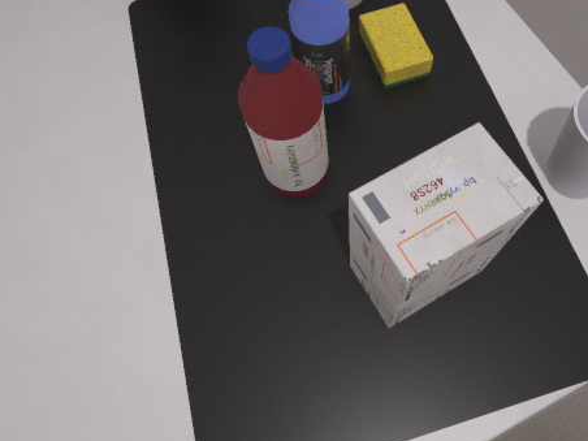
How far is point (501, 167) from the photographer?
0.310 meters

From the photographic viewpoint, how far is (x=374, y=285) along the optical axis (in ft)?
1.318

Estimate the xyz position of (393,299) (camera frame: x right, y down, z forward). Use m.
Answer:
(0.073, 0.058, 0.356)

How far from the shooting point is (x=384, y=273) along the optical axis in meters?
0.339

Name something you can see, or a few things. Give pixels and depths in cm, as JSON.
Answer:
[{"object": "sponge", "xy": [394, 46], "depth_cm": 52.2}, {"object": "bottle", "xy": [284, 115], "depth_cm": 37.5}]

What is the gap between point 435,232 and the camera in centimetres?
29.9

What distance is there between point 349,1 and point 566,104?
27.7 cm

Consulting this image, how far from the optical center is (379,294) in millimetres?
401

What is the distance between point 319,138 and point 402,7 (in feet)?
0.752

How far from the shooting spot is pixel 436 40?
557mm

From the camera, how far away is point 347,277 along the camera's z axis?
0.467 m

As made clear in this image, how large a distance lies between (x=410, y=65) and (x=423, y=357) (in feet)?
0.977

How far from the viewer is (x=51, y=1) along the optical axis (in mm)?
641

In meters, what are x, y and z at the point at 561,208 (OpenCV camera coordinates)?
(0.266, -0.011, 0.467)
